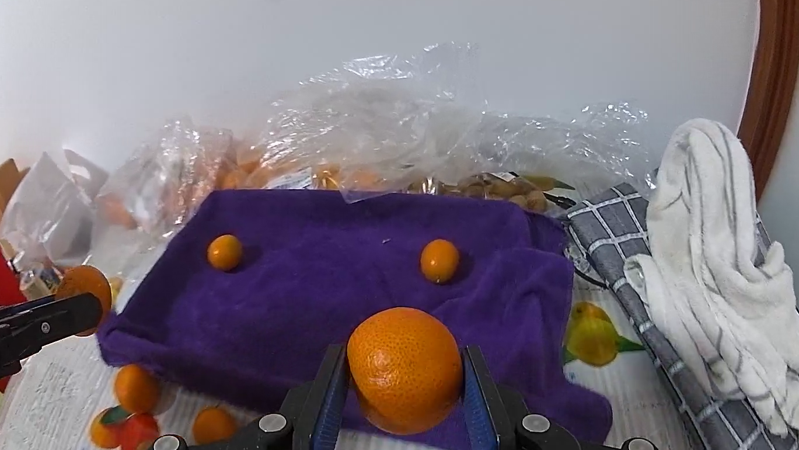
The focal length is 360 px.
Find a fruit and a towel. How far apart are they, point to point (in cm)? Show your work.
Fruit: pixel (404, 360), depth ≈ 10.6 cm
Towel: pixel (706, 196), depth ≈ 20.6 cm
Difference in the image plane ≈ 25.2 cm
Depth difference = 20.6 - 10.6 = 10.0 cm
Total distance = sqrt(difference in the image plane^2 + depth difference^2) = sqrt(25.2^2 + 10.0^2) = 27.1 cm
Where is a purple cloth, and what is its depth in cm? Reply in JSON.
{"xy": [243, 336], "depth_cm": 26.2}
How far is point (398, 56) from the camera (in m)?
0.312
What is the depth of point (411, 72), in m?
0.316
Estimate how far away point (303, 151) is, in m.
0.371
